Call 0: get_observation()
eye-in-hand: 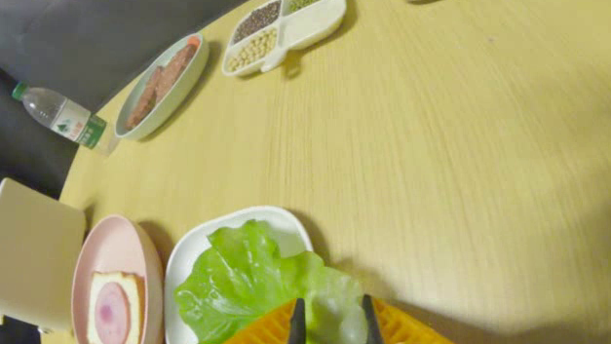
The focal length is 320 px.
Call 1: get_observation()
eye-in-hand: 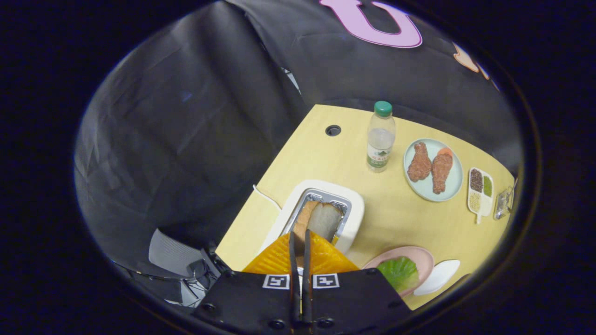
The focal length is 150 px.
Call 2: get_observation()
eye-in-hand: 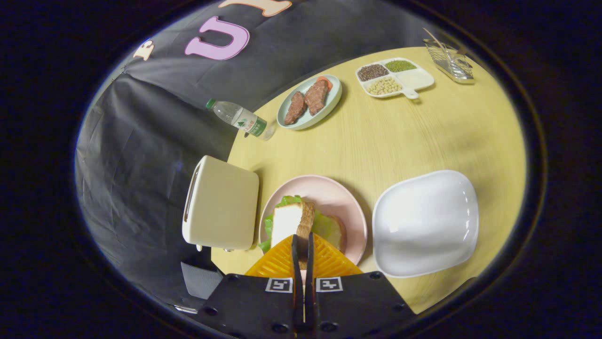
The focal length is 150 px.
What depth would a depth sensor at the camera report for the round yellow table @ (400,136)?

0.207 meters

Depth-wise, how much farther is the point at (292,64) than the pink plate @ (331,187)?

0.280 meters

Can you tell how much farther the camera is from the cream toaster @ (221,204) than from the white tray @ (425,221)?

0.147 meters

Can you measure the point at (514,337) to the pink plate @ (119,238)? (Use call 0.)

0.372 meters

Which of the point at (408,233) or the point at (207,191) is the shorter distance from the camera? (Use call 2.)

The point at (408,233)

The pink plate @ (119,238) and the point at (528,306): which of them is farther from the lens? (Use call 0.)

The pink plate @ (119,238)

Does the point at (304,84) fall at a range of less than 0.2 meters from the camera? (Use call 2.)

Nope

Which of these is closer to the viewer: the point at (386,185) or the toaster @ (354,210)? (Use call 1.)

The toaster @ (354,210)

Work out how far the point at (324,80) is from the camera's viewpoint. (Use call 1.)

0.574 meters

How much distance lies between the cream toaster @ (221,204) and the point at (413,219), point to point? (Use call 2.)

0.335 meters

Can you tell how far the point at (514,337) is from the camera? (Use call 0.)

0.098 meters

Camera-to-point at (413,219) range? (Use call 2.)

0.149 meters

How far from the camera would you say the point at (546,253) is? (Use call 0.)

0.111 meters

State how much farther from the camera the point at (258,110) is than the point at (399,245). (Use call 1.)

0.361 meters

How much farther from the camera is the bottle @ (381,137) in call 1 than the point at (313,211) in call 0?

0.066 meters

